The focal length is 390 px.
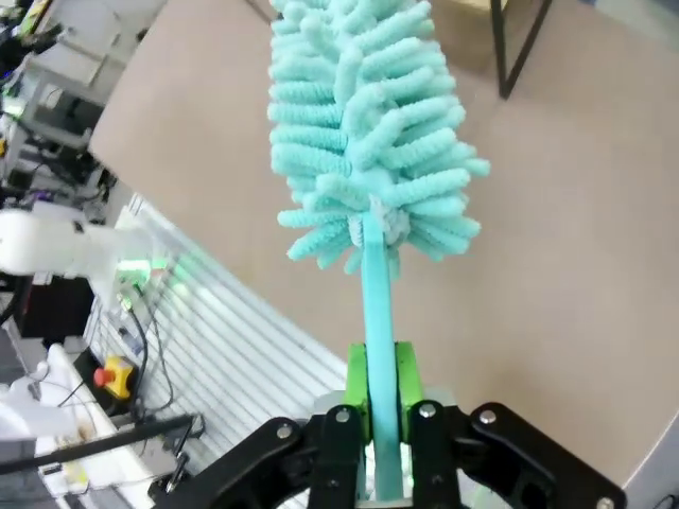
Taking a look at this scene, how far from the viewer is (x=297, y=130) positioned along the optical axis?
14.1 centimetres

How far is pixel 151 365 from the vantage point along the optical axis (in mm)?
758

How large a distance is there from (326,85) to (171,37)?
28.82 inches

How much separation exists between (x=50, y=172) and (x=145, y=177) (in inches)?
61.98

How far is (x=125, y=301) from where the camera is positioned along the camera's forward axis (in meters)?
0.748

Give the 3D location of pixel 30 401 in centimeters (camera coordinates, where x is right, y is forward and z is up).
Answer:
(-74.6, 70.4, -33.9)

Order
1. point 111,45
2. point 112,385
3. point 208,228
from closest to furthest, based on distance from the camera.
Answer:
point 208,228
point 112,385
point 111,45

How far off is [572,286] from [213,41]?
0.679m

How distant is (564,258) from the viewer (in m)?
0.361

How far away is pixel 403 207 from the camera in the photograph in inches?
5.48

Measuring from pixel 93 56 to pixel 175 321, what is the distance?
2109 mm

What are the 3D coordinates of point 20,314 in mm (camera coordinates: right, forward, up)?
(-1608, 1528, -258)

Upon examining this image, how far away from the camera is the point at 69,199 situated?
1772mm

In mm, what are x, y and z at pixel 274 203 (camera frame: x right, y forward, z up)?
(-78, 520, 85)

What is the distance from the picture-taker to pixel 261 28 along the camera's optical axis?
551 mm

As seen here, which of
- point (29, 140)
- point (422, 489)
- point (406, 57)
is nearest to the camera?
point (422, 489)

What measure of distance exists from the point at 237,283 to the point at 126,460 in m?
0.461

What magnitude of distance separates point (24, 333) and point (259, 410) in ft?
5.614

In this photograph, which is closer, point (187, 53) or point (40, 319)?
point (187, 53)

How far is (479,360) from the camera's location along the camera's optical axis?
0.395 meters

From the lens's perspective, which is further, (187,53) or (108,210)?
(108,210)

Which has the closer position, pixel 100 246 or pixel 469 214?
pixel 469 214

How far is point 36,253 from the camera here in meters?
0.532
